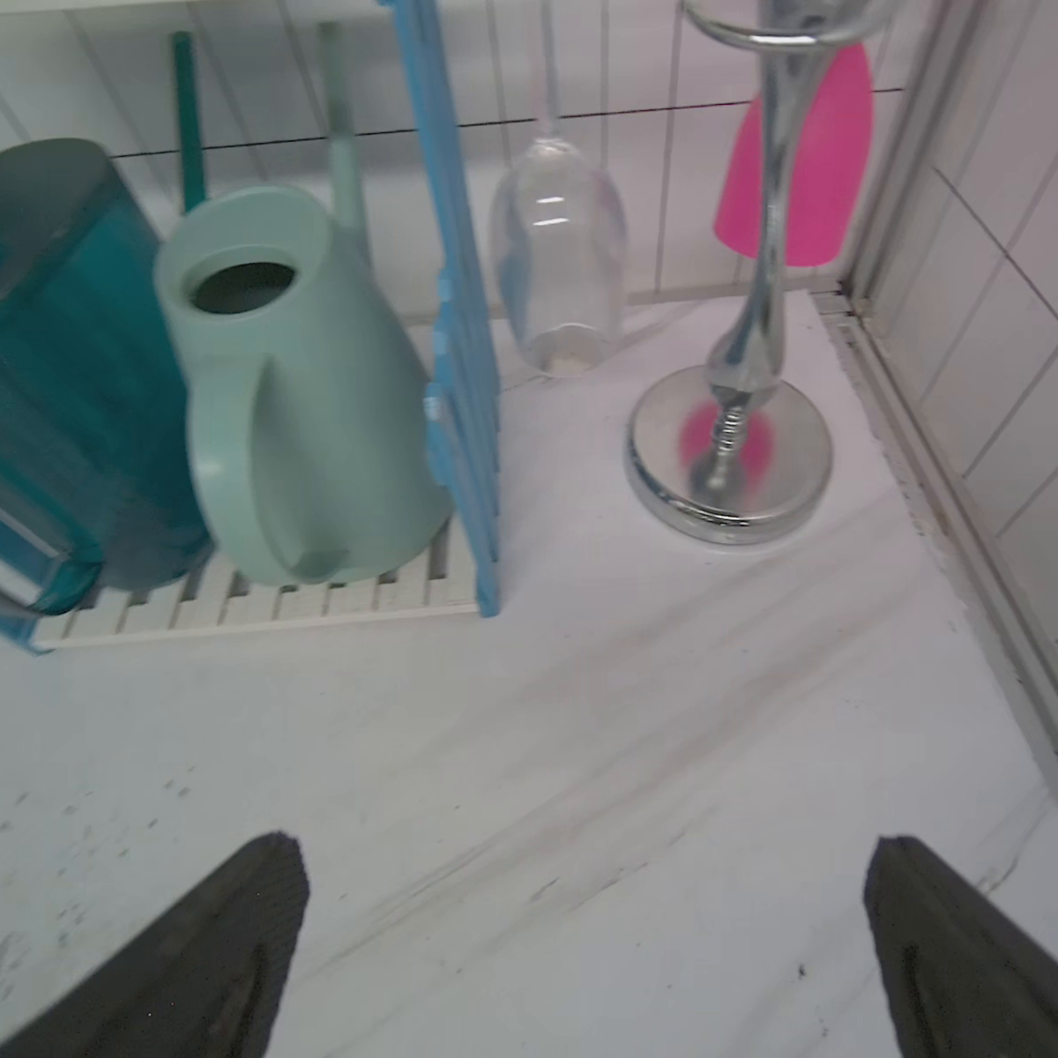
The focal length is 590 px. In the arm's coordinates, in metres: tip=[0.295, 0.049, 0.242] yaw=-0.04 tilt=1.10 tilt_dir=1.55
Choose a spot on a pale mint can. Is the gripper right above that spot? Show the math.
Pale mint can: at (303, 385)
Going straight down, the gripper lands at: (605, 957)
Gap right in the image ~ -0.135 m
Gap up in the image ~ 0.190 m
Image right, in the arm's axes = (cos(yaw), sin(yaw)) = (cos(-0.04), sin(-0.04)) = (0.999, -0.040)
Image up, in the arm's axes = (-sin(yaw), cos(yaw)) = (0.040, 0.999)
Move = gap right * image right + gap up * image up = -0.135 * (0.999, -0.040) + 0.190 * (0.040, 0.999) = (-0.127, 0.195) m
Goal = tip + move = (0.295, 0.049) + (-0.127, 0.195) = (0.168, 0.244) m
Length of the move = sqrt((-0.127)**2 + 0.195**2) = 0.233 m
Lined up (within 0.02 m)? 0.233 >= 0.02, so no
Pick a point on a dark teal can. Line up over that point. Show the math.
Dark teal can: at (11, 365)
Going straight down, the gripper lands at: (605, 957)
Gap right in the image ~ -0.259 m
Gap up in the image ~ 0.188 m
Image right, in the arm's axes = (cos(yaw), sin(yaw)) = (cos(-0.04), sin(-0.04)) = (0.999, -0.040)
Image up, in the arm's axes = (-sin(yaw), cos(yaw)) = (0.040, 0.999)
Move = gap right * image right + gap up * image up = -0.259 * (0.999, -0.040) + 0.188 * (0.040, 0.999) = (-0.251, 0.198) m
Goal = tip + move = (0.295, 0.049) + (-0.251, 0.198) = (0.044, 0.247) m
Length of the move = sqrt((-0.251)**2 + 0.198**2) = 0.320 m
Lined up before moving (within 0.02 m)? 0.320 >= 0.02, so no
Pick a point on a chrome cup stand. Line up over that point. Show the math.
Chrome cup stand: at (733, 457)
Going straight down, the gripper lands at: (605, 957)
Gap right in the image ~ 0.087 m
Gap up in the image ~ 0.265 m
Image right, in the arm's axes = (cos(yaw), sin(yaw)) = (cos(-0.04), sin(-0.04)) = (0.999, -0.040)
Image up, in the arm's axes = (-sin(yaw), cos(yaw)) = (0.040, 0.999)
Move = gap right * image right + gap up * image up = 0.087 * (0.999, -0.040) + 0.265 * (0.040, 0.999) = (0.098, 0.261) m
Goal = tip + move = (0.295, 0.049) + (0.098, 0.261) = (0.393, 0.310) m
Length of the move = sqrt(0.098**2 + 0.261**2) = 0.279 m
Lined up before moving (within 0.02 m)? 0.279 >= 0.02, so no
